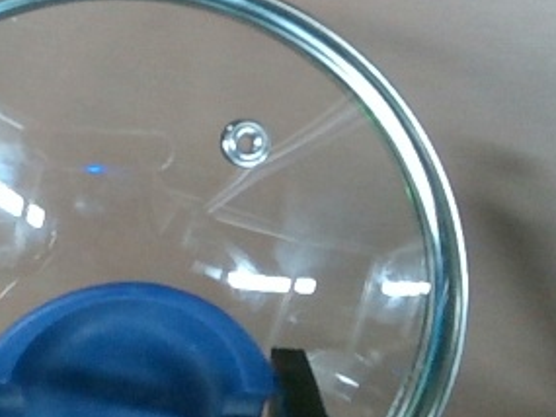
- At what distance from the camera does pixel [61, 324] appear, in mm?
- 140 mm.
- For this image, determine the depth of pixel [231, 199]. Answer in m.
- 0.330 m.
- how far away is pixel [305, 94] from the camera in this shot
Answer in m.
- 0.330 m.
